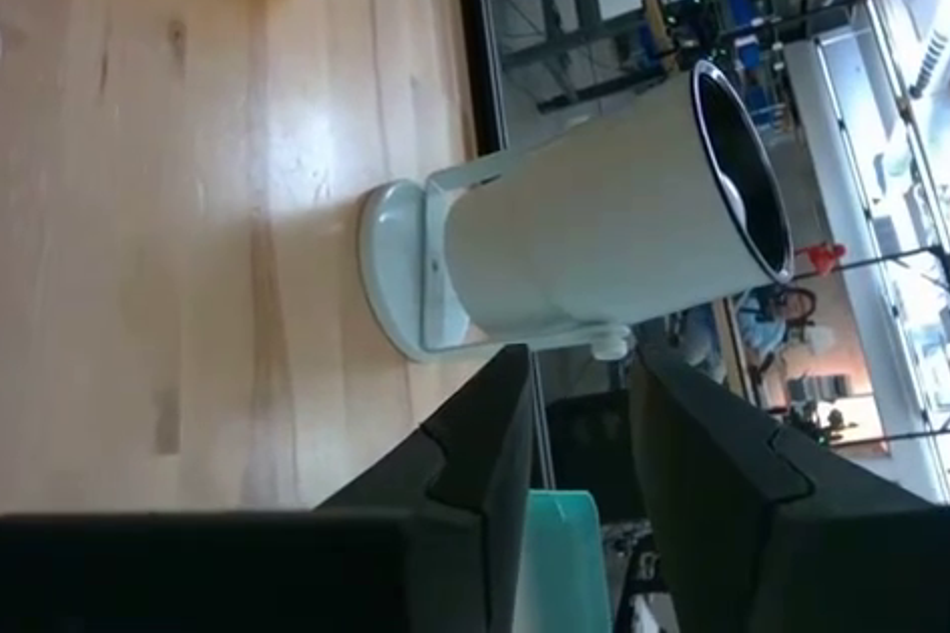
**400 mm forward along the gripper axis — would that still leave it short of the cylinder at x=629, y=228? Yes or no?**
no

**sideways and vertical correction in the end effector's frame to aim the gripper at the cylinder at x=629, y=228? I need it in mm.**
right by 32 mm, down by 27 mm

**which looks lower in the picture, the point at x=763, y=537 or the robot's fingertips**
the point at x=763, y=537

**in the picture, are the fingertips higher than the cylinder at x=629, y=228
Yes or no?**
no

